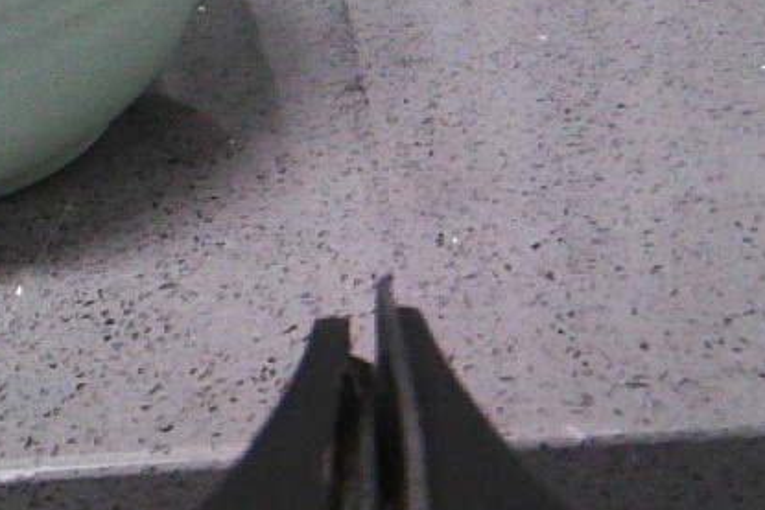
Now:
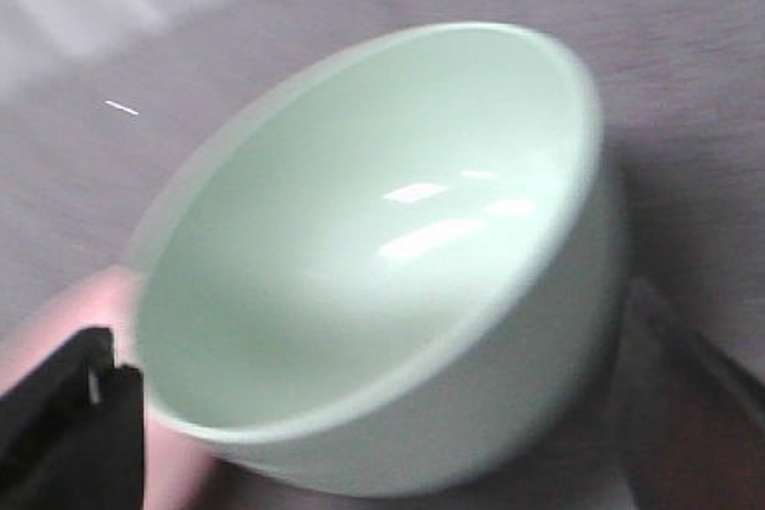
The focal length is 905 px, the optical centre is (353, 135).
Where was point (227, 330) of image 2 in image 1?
out of view
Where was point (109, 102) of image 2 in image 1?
out of view
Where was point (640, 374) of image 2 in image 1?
on the gripper
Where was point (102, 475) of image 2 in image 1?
on the gripper
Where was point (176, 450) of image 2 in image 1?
out of view
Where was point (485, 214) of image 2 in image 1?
hidden
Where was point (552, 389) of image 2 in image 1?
[66, 89]
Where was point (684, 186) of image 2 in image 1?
[306, 17]
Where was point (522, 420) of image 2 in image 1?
[18, 114]
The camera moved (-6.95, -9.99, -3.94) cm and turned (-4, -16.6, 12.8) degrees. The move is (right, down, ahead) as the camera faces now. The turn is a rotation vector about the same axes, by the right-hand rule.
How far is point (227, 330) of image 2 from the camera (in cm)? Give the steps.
Same point in image 1: out of view, so can't triangulate
Depth by eye ≈ 38.4 cm
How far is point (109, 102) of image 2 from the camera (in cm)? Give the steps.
Same point in image 1: out of view, so can't triangulate
Depth by eye ≈ 82.8 cm
